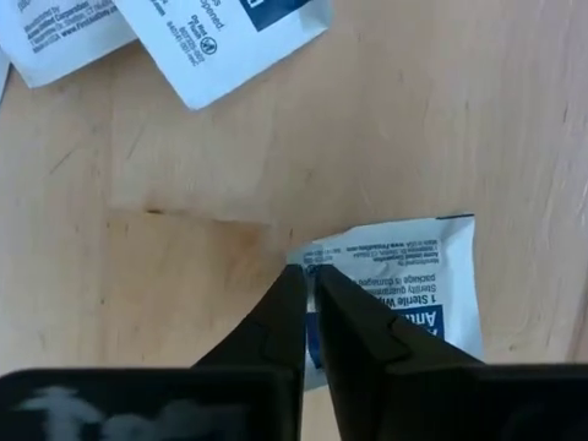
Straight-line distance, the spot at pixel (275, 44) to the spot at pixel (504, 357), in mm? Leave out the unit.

89

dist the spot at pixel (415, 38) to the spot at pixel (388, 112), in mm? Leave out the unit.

15

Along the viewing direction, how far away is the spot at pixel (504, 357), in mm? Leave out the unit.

97

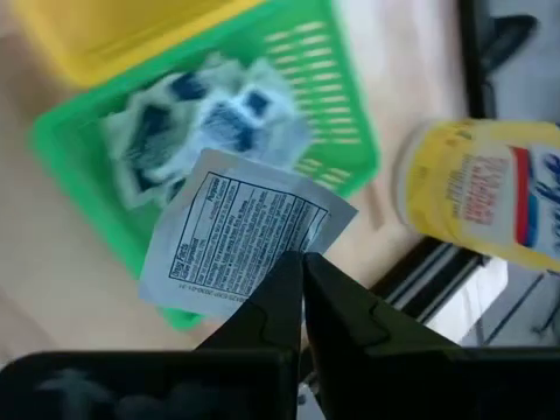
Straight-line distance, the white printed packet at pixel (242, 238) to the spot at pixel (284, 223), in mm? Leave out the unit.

13

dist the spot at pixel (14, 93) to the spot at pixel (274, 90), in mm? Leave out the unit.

129

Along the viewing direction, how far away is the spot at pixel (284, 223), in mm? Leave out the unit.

112

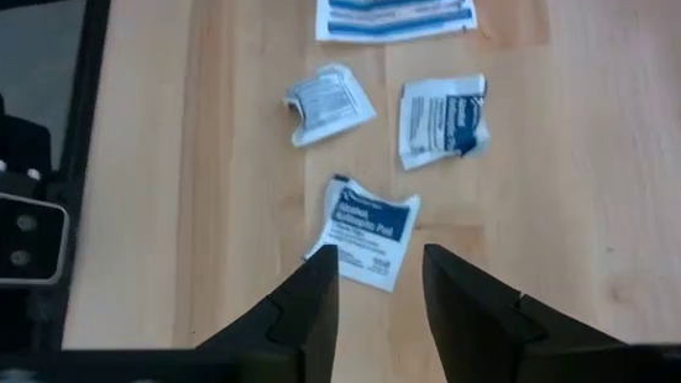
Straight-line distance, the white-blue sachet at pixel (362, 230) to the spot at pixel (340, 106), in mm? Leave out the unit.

68

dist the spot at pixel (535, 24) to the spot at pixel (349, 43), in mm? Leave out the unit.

100

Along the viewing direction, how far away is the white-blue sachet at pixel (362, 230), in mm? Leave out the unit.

202

